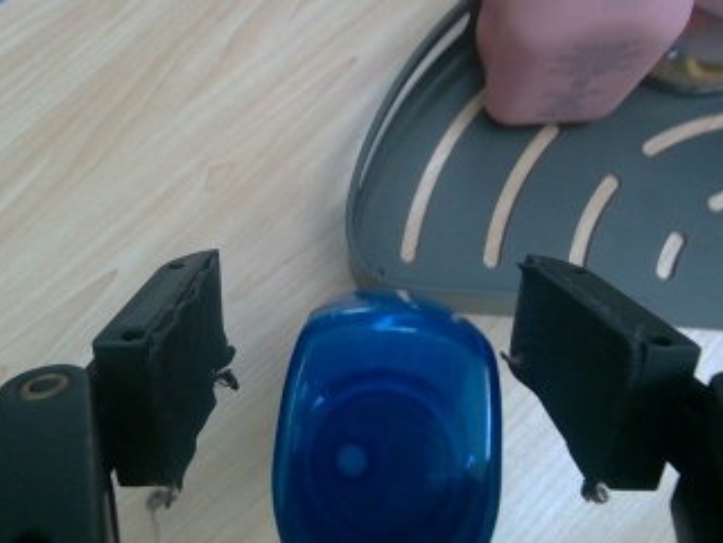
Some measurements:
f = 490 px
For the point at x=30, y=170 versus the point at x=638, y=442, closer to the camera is the point at x=638, y=442.
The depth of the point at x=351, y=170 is 26.1cm.
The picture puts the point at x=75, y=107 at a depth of 27.4cm.
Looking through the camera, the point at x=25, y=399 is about 6.1cm away.
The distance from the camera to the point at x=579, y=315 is 8.6cm.
